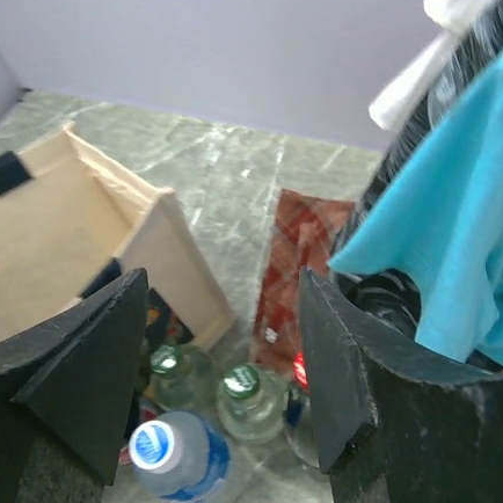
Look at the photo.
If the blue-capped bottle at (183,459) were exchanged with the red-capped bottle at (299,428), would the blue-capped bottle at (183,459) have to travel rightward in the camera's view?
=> Yes
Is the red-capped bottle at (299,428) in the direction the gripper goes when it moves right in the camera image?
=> Yes
